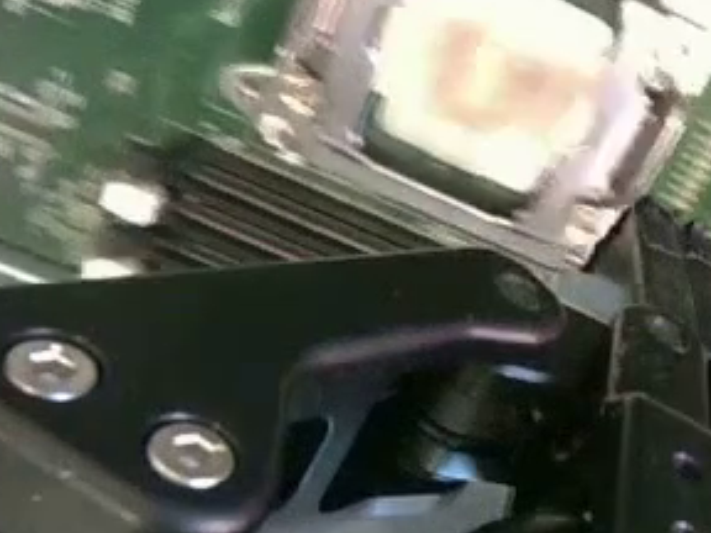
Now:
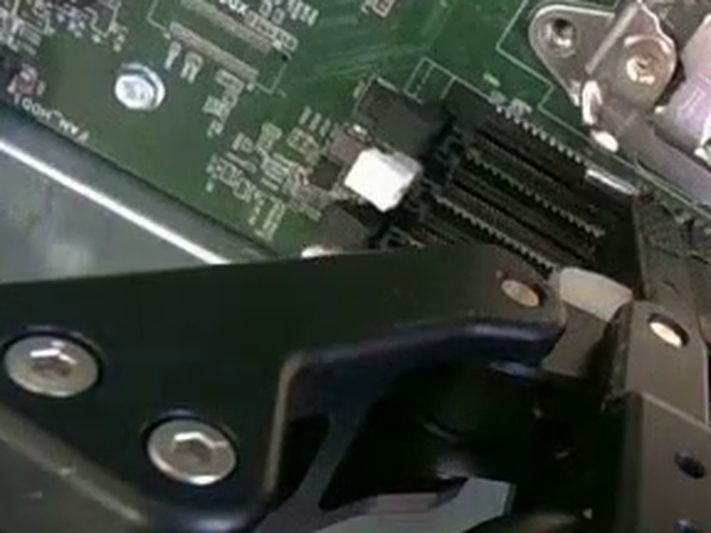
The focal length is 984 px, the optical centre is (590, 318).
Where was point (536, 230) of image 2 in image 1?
[260, 227]
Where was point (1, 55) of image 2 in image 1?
out of view
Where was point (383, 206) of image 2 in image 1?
[144, 224]
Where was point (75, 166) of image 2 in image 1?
out of view
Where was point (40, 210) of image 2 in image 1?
out of view
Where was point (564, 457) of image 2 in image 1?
on the gripper
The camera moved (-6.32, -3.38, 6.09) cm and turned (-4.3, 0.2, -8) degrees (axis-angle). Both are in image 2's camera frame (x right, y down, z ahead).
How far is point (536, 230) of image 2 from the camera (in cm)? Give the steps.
Match in image 1: (260, 227)
Lens distortion: small
Corrected for the turn = (260, 227) rotated by (4.3, -0.2, 8) degrees = (274, 106)
Disparity in x = 274 - 536 = -262 px
Pixels from centre = 274 - 590 = -316 px
Depth = (focal length * move right - pixels from centre * move ahead) / disparity = (984 * (-6.32) - (-316) * 6.09) / (-262) = (-6218.88 - (-1924.44)) / (-262) = -4294.44 / (-262) = 16.4 cm
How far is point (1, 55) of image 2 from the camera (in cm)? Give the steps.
Match in image 1: out of view, so can't triangulate
Estimated depth ≈ 15.7 cm
